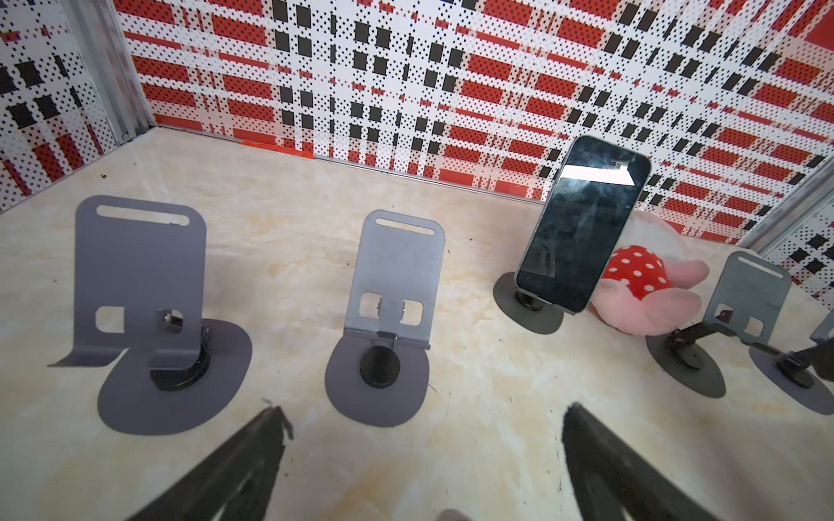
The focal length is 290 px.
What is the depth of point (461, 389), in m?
0.249
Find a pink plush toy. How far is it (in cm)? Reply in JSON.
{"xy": [644, 301], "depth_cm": 30.7}
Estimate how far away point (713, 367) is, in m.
0.333
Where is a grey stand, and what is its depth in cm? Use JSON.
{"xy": [378, 366], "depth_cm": 24.2}
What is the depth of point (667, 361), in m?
0.324
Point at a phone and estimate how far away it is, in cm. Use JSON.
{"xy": [603, 174], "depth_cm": 26.6}
